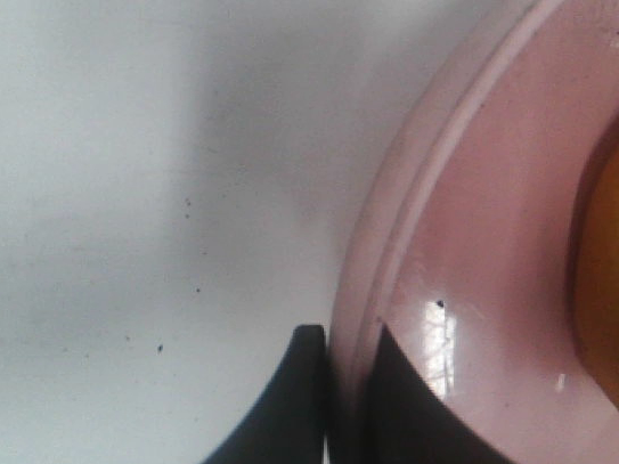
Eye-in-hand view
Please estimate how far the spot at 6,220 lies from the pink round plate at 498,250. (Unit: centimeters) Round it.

11 cm

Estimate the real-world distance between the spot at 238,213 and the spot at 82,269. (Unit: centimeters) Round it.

4 cm

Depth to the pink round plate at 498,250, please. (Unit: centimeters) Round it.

13 cm

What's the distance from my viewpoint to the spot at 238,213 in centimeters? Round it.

14 cm

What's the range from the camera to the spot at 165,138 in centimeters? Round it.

13 cm

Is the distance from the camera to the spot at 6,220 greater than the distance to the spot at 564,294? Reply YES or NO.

NO

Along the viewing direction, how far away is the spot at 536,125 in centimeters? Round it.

13 cm

